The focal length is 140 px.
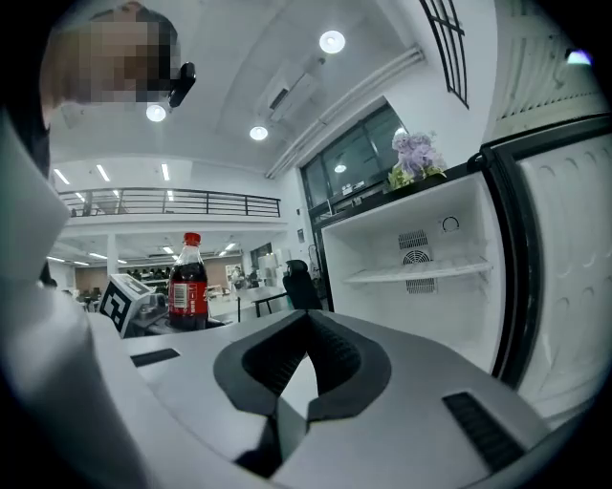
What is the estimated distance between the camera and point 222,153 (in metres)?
3.80

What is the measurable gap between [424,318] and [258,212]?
481.5cm

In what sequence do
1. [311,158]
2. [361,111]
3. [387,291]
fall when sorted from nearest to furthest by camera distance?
[387,291] < [361,111] < [311,158]

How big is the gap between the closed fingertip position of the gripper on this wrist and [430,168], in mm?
294

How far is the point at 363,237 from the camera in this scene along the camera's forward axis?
1.642 ft

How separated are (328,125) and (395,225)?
4.34m

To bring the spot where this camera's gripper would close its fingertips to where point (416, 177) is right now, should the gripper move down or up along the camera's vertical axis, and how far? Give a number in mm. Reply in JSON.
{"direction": "up", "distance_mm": 175}

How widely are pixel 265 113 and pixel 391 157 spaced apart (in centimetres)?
336.2

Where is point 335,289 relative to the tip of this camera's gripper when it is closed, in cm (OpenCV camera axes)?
(8.6, 8.5, 29.1)

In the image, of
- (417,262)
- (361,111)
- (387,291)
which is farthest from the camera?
(361,111)

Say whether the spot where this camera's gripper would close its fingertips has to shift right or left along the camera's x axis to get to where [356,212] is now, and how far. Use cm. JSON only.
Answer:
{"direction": "right", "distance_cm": 12.2}

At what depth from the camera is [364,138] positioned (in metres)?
3.11

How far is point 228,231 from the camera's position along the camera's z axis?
3.93 meters

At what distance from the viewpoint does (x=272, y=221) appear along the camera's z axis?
4736 millimetres

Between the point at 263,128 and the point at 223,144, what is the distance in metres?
1.38

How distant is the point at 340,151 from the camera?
3.66 meters

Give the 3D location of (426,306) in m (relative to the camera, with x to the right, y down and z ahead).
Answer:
(0.377, 0.206, 0.362)

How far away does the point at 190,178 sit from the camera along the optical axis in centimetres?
338.9

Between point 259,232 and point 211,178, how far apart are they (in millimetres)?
2326

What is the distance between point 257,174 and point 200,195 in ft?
7.15

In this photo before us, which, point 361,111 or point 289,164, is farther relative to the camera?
point 289,164

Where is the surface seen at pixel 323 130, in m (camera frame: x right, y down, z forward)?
(0.460, -3.163, 3.496)

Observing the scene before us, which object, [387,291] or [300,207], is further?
[300,207]

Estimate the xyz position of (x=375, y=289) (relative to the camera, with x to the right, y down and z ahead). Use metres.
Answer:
(0.254, 0.181, 0.498)

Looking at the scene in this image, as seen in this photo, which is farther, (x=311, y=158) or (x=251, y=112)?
(x=311, y=158)

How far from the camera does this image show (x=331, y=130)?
3.33 meters

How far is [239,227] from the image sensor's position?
13.479 feet
